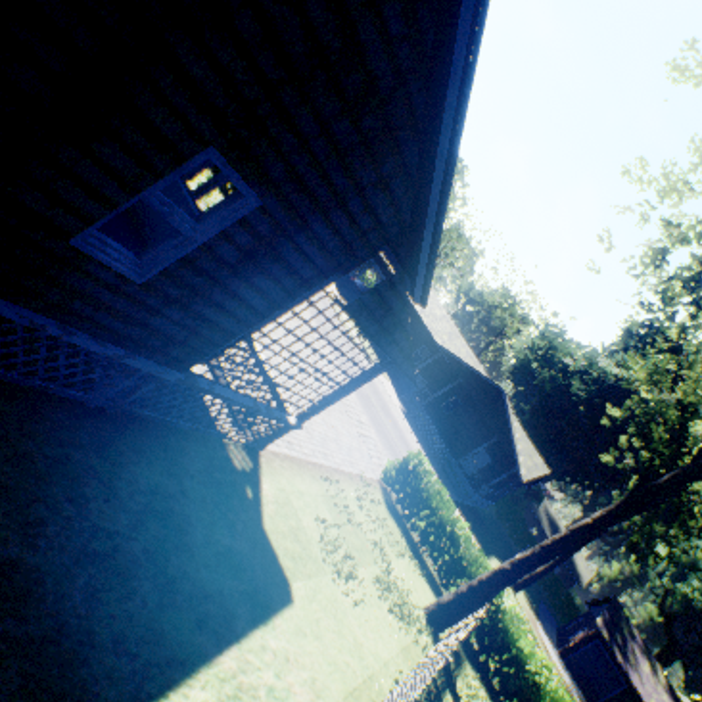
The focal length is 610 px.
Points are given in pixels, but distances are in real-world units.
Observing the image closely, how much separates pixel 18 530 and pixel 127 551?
58.3 inches

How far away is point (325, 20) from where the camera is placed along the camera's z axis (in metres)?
5.18

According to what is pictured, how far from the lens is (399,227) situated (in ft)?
27.3

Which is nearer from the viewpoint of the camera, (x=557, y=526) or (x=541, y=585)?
(x=541, y=585)

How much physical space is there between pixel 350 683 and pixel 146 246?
8.22 metres

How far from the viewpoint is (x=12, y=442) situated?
6834 mm

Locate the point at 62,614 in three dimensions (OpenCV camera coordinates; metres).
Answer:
(-2.68, 2.50, 5.99)

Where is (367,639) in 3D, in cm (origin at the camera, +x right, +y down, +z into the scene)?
(37, 584, 1218)

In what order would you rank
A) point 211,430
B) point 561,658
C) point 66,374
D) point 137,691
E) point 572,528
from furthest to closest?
point 561,658, point 572,528, point 211,430, point 66,374, point 137,691

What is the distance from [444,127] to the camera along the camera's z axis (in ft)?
20.2

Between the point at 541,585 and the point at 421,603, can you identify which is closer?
the point at 421,603

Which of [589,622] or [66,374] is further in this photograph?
[589,622]

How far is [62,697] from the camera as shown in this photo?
5436 mm

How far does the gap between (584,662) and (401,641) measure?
113 feet

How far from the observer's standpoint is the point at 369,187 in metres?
7.29

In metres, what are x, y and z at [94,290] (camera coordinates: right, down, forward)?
(-2.60, -0.61, 6.65)

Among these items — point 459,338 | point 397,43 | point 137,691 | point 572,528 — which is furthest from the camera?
point 459,338

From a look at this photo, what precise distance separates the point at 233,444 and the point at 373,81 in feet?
25.9

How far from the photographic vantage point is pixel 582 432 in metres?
62.0

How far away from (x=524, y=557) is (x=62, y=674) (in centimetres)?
1356

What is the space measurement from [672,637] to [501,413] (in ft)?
175

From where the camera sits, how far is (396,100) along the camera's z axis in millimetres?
6305

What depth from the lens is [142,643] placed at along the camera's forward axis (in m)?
6.67
